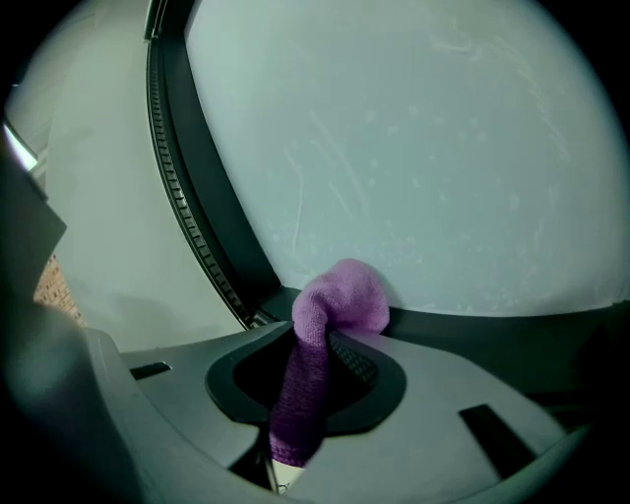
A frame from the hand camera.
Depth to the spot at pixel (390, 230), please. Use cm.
8.8

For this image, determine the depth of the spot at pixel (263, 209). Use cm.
16.5

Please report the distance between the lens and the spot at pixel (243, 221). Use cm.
21.0

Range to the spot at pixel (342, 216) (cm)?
10.6

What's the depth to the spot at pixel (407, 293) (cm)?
9.9

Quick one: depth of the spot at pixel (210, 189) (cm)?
18.4

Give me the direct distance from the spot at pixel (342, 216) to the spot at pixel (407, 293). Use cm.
7.6

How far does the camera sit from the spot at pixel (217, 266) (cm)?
19.7

